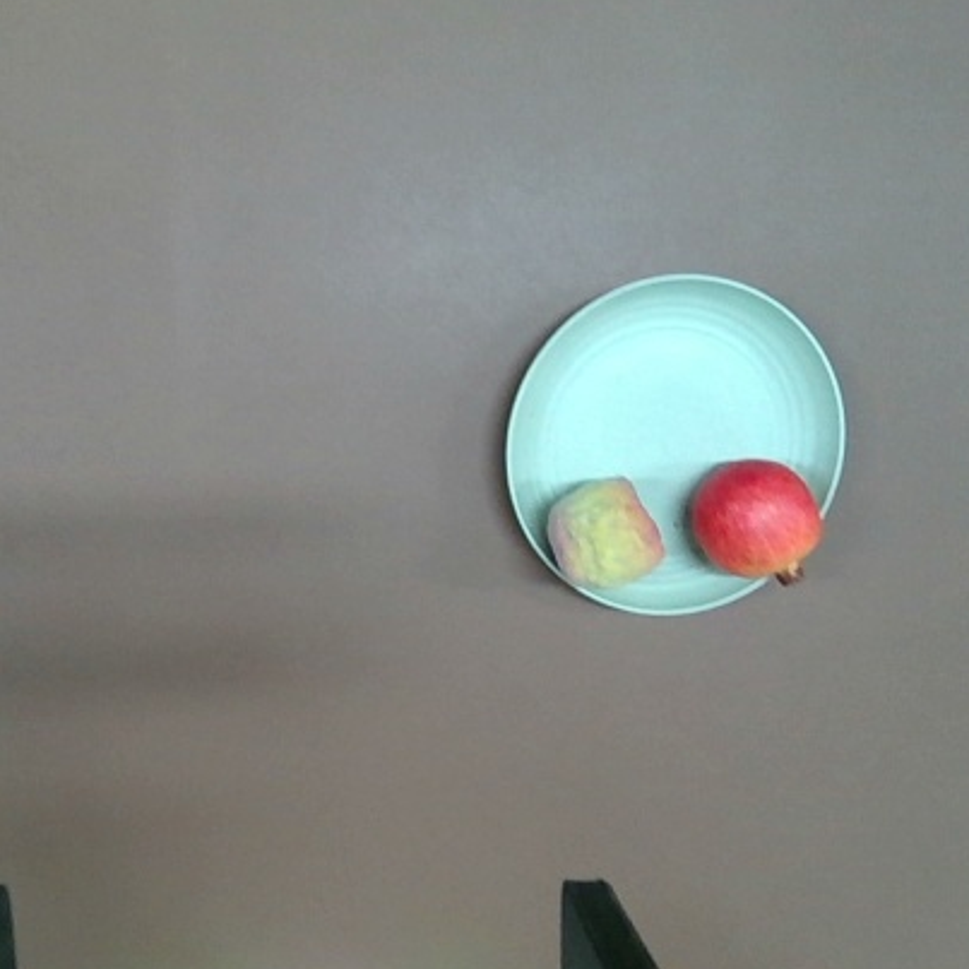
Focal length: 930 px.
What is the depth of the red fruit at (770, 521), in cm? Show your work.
Physical span ≈ 7.9 cm
Opposite edges: (691, 507), (821, 530)
Span in pixels = √((821 − 691)² + (530 − 507)²) = 132 px
Distance = focal length × physical span ÷ span in pixels = 930 × 7.9 ÷ 132 = 55.7 cm
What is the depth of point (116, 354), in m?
0.627
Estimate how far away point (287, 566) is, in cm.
65.9
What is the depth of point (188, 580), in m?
0.662
